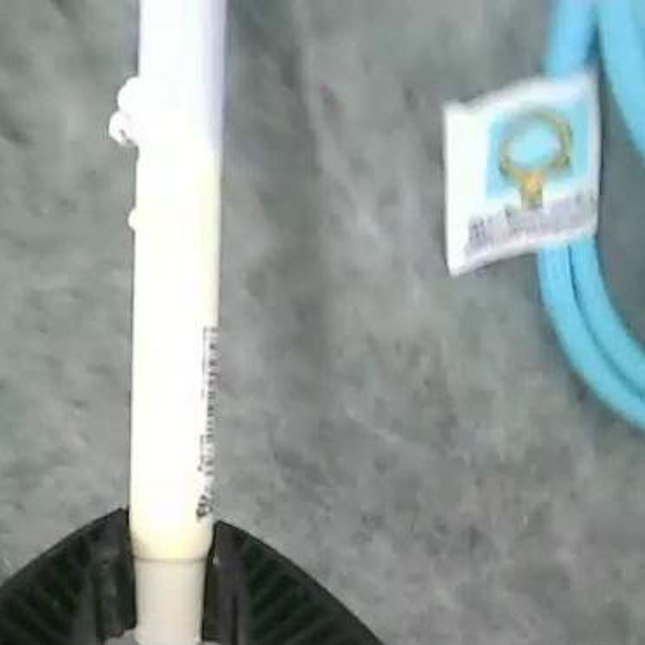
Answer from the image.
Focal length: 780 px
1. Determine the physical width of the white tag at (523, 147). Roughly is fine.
3 cm
